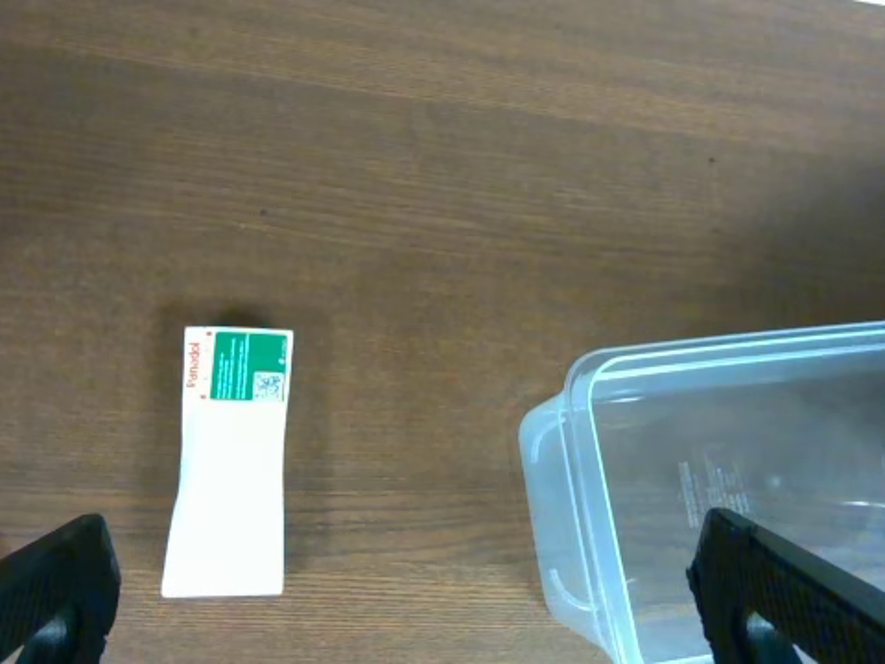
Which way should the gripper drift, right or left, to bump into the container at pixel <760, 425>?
Right.
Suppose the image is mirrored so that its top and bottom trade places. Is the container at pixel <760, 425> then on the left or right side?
Right.
